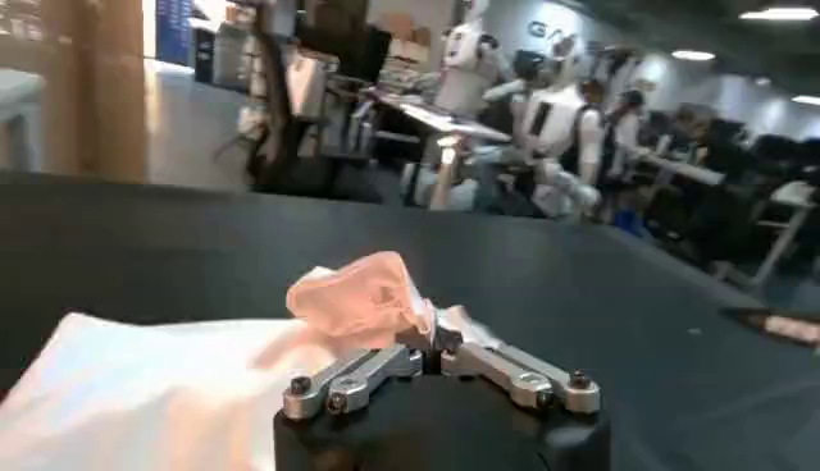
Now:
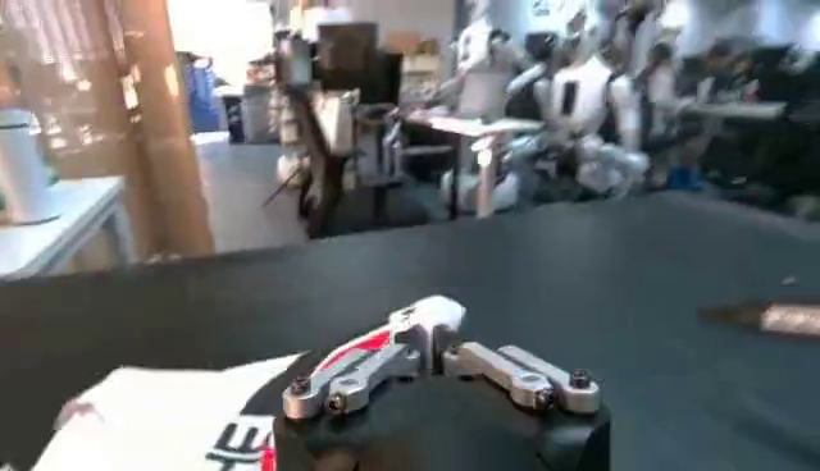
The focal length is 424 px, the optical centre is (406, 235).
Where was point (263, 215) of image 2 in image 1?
[210, 161]
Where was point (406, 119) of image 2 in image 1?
[380, 99]
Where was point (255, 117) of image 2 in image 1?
[226, 59]
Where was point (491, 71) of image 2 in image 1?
[473, 73]
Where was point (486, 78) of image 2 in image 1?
[467, 79]
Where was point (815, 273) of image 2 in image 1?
[718, 329]
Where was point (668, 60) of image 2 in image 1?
[637, 109]
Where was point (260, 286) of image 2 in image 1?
[164, 227]
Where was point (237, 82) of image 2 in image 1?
[215, 18]
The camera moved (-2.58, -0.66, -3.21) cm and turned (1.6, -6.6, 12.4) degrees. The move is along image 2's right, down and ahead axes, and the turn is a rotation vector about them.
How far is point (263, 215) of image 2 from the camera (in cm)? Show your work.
Match in image 1: (210, 161)
Lens distortion: small
Corrected for the turn = (210, 161) rotated by (-1.6, 6.6, -12.4) degrees = (257, 213)
Parallax in x = 257 - 263 = -6 px, too small to triangulate
Depth by eye ≈ 323.8 cm
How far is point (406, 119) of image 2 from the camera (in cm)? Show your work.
Match in image 1: (380, 99)
Lens distortion: small
Corrected for the turn = (380, 99) rotated by (-1.6, 6.6, -12.4) degrees = (402, 116)
Parallax in x = 402 - 406 = -4 px, too small to triangulate
Depth by eye ≈ 226.1 cm
